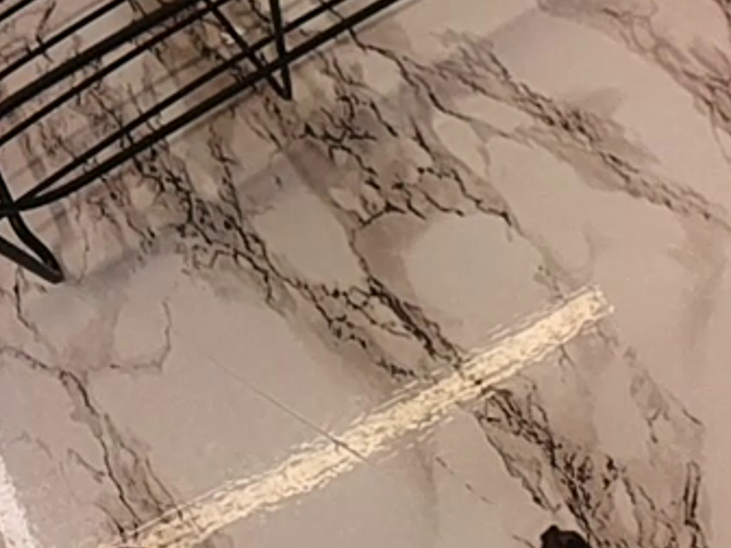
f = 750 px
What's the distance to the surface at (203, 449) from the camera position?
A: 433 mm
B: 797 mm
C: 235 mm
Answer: C: 235 mm
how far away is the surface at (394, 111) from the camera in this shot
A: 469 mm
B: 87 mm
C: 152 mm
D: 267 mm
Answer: D: 267 mm
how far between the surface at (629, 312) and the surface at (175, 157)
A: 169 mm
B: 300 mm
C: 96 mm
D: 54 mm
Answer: A: 169 mm
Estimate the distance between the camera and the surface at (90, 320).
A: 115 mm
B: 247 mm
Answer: B: 247 mm
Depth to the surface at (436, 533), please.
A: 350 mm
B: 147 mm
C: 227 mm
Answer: C: 227 mm
